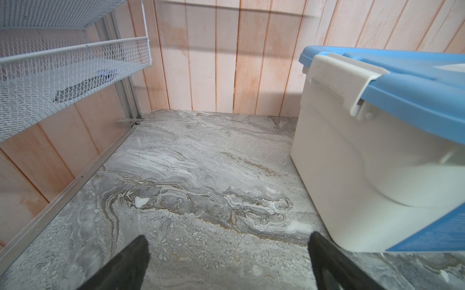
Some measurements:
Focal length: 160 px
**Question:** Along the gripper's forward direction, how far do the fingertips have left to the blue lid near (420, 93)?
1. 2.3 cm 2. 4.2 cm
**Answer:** 2. 4.2 cm

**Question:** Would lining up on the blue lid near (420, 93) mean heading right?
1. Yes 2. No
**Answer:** 1. Yes

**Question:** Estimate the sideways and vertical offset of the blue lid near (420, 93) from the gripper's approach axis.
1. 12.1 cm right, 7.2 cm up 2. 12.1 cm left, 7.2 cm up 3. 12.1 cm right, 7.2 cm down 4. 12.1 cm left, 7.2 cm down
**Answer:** 1. 12.1 cm right, 7.2 cm up

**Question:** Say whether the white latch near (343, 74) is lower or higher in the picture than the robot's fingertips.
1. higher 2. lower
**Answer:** 1. higher

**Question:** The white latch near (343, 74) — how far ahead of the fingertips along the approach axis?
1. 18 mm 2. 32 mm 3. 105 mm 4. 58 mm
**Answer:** 3. 105 mm

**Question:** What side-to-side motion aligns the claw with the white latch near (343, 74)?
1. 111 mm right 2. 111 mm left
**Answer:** 1. 111 mm right

